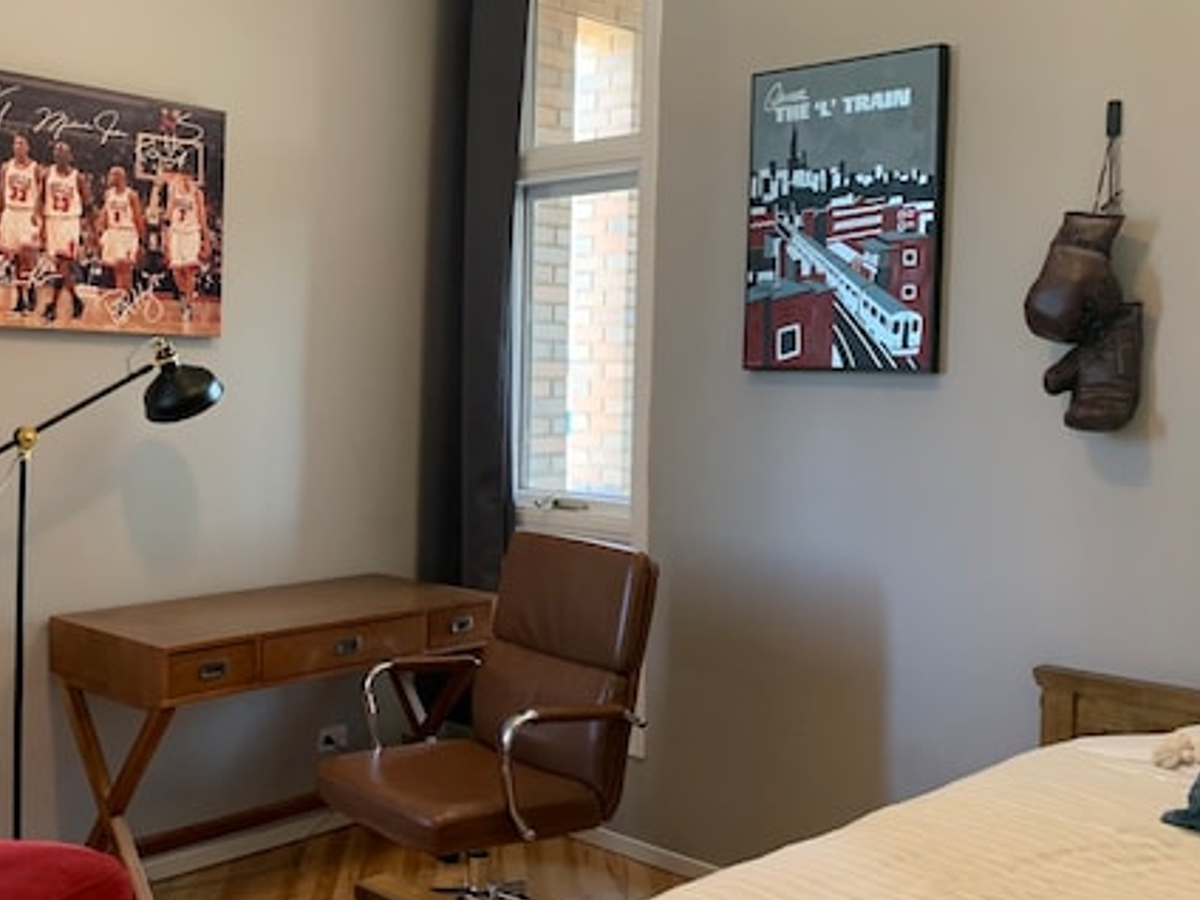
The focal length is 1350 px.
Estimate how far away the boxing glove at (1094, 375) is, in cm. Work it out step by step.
Opposite edges: (1120, 305), (1120, 430)
Real span ≈ 27.5 cm
Span in the image = 430 - 305 = 125 px
Depth = focal length · real span / span in the image = 1350 · 27.5 / 125 = 297.0 cm
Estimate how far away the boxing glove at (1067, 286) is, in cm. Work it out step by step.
Opposite edges: (1073, 210), (1073, 345)
Real span ≈ 29.3 cm
Span in the image = 345 - 210 = 135 px
Depth = focal length · real span / span in the image = 1350 · 29.3 / 135 = 293.0 cm
